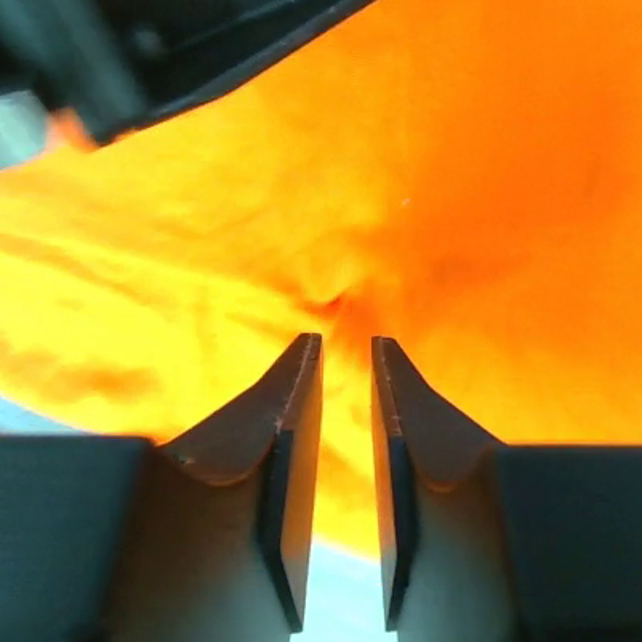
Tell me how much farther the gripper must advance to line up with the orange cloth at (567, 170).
0.023 m

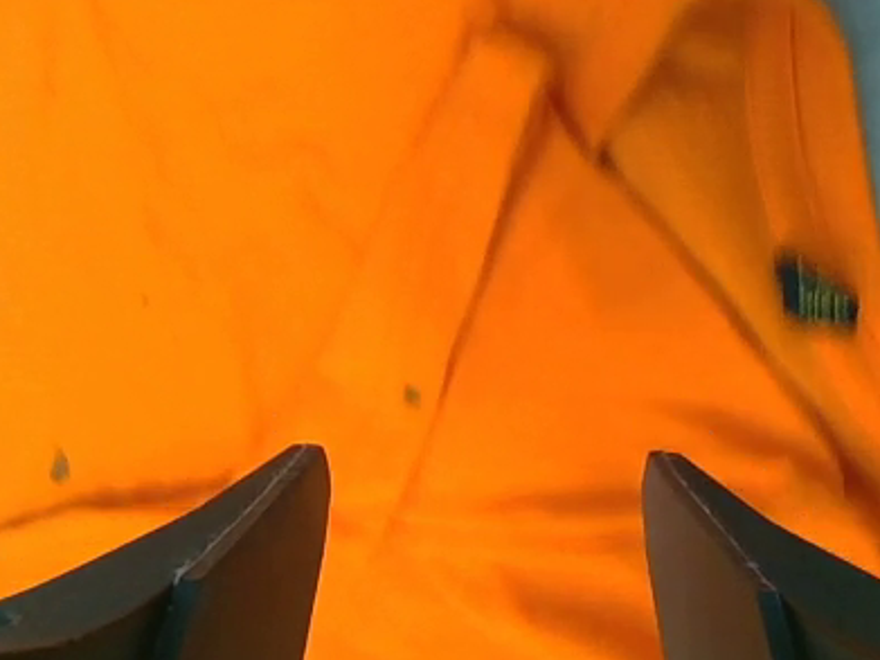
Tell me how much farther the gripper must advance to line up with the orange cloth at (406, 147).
0.112 m

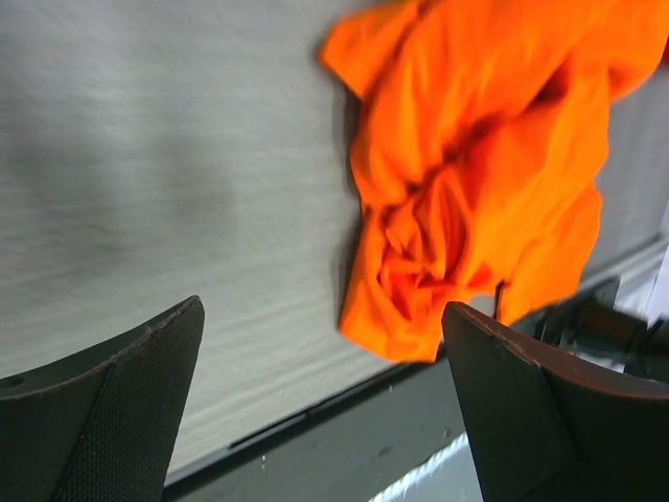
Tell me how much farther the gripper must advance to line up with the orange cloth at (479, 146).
0.102 m

